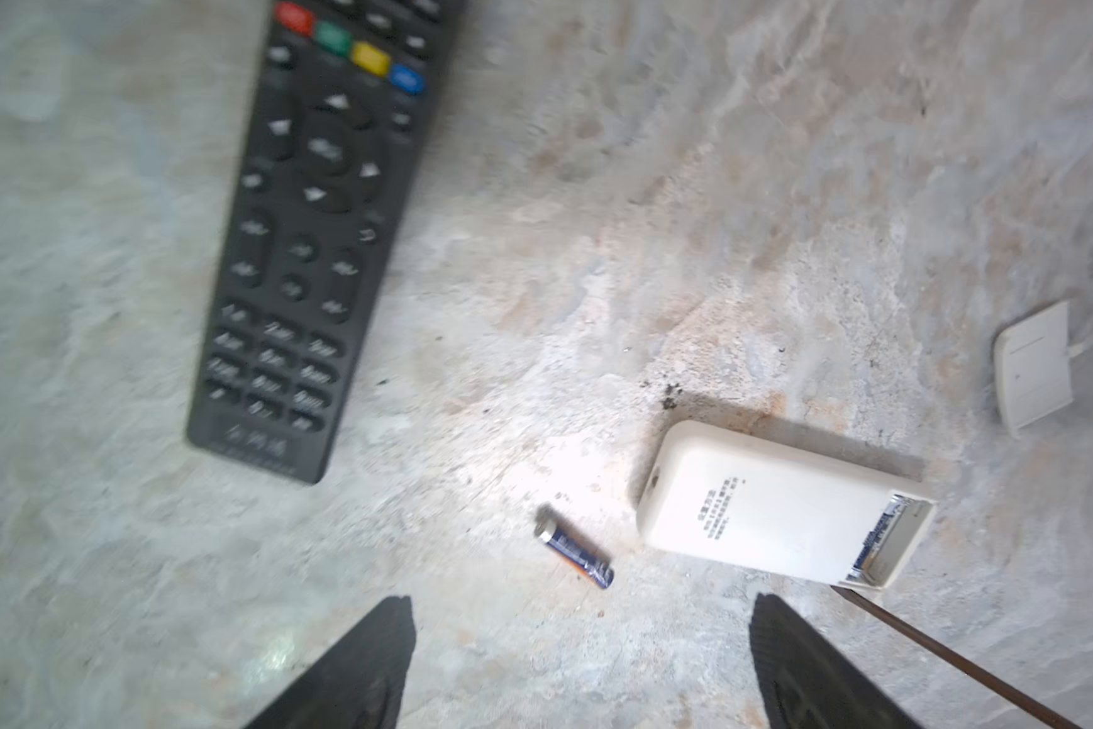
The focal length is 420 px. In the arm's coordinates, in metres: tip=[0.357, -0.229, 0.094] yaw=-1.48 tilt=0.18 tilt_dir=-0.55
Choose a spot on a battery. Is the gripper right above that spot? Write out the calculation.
Battery: at (551, 533)
Going straight down, the gripper lands at: (555, 436)
Offset right in the image ≈ -0.003 m
Offset up in the image ≈ -0.042 m
Image right, in the arm's axes = (cos(yaw), sin(yaw)) = (cos(-1.48), sin(-1.48)) = (0.091, -0.996)
Image up, in the arm's axes = (-sin(yaw), cos(yaw)) = (0.996, 0.091)
Move = offset right · image right + offset up · image up = -0.003 · (0.091, -0.996) + (-0.042) · (0.996, 0.091) = (-0.042, -0.001) m
New position = tip + move = (0.357, -0.229) + (-0.042, -0.001) = (0.315, -0.230) m
Length of the move = √((-0.042)² + (-0.001)²) = 0.042 m
Lined up (within 0.02 m)? 0.042 ≥ 0.02, so no
